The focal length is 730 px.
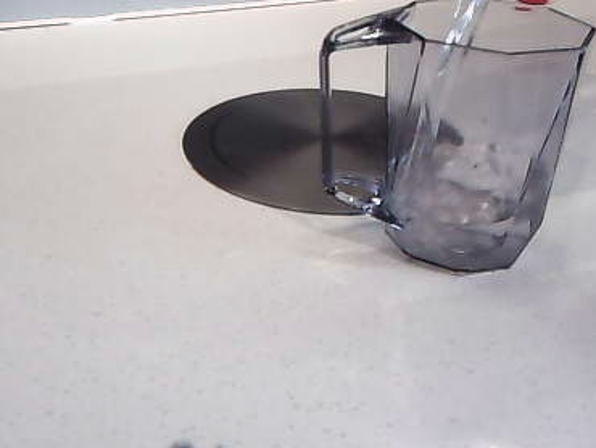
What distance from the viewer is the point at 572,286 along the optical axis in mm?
324

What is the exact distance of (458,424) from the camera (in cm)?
25.1

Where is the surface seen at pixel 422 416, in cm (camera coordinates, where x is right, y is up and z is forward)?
(4.2, -6.5, 25.3)

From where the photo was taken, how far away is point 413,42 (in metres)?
0.283

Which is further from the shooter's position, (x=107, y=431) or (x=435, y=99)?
(x=435, y=99)

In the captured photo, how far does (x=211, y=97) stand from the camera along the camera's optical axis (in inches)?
19.27

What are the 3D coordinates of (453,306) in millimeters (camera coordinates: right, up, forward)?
(64, -34, 306)

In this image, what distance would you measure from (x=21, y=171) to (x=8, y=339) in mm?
139

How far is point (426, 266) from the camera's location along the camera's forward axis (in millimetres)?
330

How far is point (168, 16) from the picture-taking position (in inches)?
25.66

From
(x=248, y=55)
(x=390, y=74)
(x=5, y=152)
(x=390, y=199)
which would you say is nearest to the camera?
(x=390, y=74)

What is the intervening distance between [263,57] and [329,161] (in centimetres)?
24.1

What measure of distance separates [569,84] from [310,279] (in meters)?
0.130

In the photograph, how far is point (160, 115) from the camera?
459 millimetres

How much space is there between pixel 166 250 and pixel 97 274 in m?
0.034

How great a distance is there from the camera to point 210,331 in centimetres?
28.4

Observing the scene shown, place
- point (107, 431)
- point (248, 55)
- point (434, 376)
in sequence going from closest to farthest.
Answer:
point (107, 431) → point (434, 376) → point (248, 55)

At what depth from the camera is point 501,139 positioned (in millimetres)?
294

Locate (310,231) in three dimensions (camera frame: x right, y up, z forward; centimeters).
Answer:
(0.6, -0.3, 34.9)

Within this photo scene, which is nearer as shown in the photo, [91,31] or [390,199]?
[390,199]

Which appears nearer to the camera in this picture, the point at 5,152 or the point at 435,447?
the point at 435,447

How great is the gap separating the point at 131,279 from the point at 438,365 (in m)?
0.130

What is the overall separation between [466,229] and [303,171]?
0.110m
